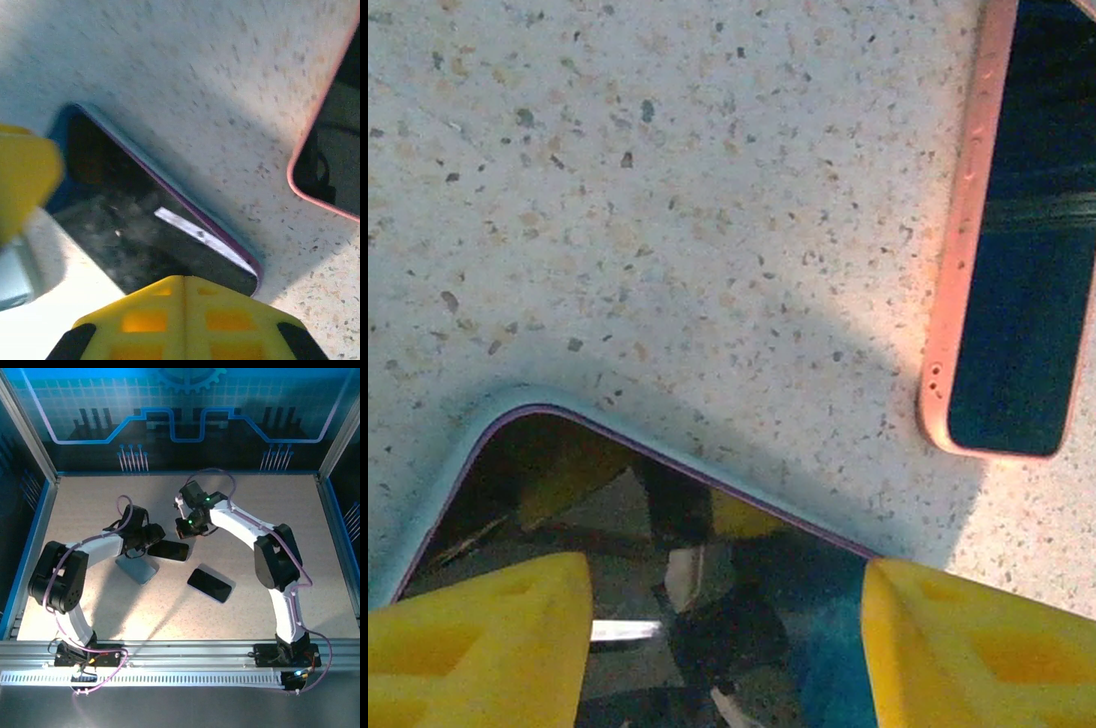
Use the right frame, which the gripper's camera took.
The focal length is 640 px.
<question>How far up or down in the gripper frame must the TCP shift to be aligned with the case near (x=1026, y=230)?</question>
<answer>In the eye-in-hand camera, the up/down gap between the gripper's aim and the case near (x=1026, y=230) is 19 millimetres up.</answer>
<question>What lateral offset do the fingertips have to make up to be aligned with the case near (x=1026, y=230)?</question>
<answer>To line the gripper up with the case near (x=1026, y=230), it needs to move 94 millimetres to the right.</answer>
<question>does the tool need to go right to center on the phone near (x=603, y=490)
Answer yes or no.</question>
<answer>no</answer>
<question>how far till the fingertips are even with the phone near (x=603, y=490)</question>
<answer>The gripper's remaining advance to be level with the phone near (x=603, y=490) is 31 millimetres.</answer>
